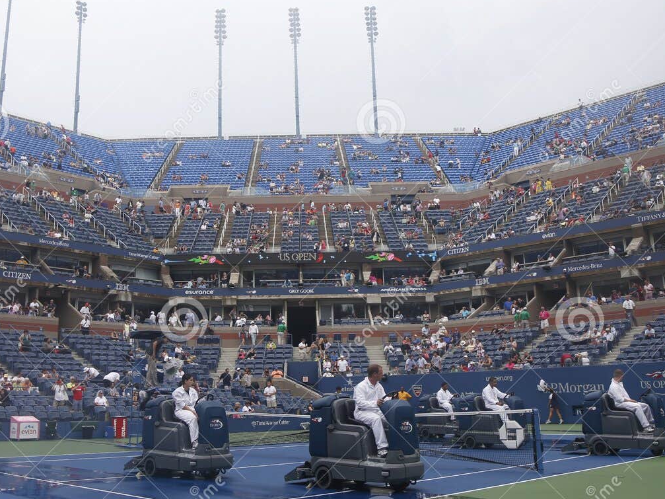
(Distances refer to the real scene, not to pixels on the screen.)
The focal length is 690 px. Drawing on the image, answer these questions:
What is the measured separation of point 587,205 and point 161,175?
30.2m

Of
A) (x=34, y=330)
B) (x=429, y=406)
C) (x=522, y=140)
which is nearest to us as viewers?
(x=429, y=406)

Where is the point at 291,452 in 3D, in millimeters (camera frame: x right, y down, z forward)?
(-1032, 5030, 17149)

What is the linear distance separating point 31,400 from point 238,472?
525 inches

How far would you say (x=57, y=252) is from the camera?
38154mm

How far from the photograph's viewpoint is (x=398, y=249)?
1702 inches

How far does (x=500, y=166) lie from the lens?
50697 millimetres

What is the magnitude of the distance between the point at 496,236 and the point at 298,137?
23.5 metres

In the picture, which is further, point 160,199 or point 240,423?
point 160,199

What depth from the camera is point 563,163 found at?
45.4 m

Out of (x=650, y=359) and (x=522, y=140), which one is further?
(x=522, y=140)

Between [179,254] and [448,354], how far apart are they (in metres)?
17.8

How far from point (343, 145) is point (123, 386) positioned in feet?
115

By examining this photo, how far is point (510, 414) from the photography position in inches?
687

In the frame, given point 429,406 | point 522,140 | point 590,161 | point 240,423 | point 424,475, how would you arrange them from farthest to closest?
1. point 522,140
2. point 590,161
3. point 240,423
4. point 429,406
5. point 424,475

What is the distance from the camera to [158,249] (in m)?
43.0

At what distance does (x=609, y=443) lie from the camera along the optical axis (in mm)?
14511

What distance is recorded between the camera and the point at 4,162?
42.4 metres

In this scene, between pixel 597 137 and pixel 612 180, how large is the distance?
25.0ft

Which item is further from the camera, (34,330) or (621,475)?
(34,330)

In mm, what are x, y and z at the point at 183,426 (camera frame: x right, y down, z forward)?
(-2482, 2936, 11322)

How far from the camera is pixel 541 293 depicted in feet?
130

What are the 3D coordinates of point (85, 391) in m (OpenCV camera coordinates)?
(-9.22, 5.30, 25.19)
